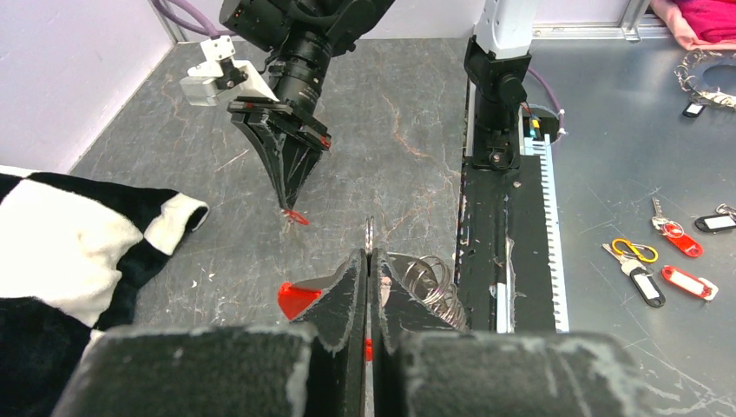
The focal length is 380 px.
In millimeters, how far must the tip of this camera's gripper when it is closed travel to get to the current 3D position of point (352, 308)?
61

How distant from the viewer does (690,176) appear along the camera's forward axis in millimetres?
519

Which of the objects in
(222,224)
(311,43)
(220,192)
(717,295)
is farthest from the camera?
(220,192)

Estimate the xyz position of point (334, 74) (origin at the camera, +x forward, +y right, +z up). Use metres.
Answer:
(0.760, -0.080, 0.275)

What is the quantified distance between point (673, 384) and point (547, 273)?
15.8 cm

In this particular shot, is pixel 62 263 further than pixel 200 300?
No

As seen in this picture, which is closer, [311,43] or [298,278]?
[311,43]

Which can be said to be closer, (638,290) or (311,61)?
(311,61)

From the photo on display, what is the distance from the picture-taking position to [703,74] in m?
0.62

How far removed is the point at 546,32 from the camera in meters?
0.75

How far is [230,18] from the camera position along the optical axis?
0.35m

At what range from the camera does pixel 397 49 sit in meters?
0.79

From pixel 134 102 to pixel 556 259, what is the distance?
0.85m

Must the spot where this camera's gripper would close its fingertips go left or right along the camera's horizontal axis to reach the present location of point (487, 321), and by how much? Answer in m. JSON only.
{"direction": "right", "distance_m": 0.136}

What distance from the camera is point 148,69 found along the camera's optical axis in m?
0.85

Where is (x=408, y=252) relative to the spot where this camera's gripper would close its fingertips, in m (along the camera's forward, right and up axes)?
(0.358, 0.048, -0.039)

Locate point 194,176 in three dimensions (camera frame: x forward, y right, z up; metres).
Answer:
(0.637, -0.305, 0.056)

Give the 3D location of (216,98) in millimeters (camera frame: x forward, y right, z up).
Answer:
(330, -139, 98)

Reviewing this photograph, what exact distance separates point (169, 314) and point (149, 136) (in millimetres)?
389

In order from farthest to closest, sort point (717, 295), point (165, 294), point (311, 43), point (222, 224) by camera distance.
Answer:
point (222, 224) → point (165, 294) → point (717, 295) → point (311, 43)

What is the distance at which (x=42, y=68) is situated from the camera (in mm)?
657

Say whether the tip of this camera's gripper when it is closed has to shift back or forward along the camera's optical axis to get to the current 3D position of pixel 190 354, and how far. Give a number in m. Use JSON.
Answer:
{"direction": "back", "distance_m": 0.117}

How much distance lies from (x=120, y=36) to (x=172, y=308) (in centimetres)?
64.9

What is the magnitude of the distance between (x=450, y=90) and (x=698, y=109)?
0.39 metres

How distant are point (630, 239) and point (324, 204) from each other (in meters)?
0.42

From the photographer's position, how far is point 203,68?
1.045 feet

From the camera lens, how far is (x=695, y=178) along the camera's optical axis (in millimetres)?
516
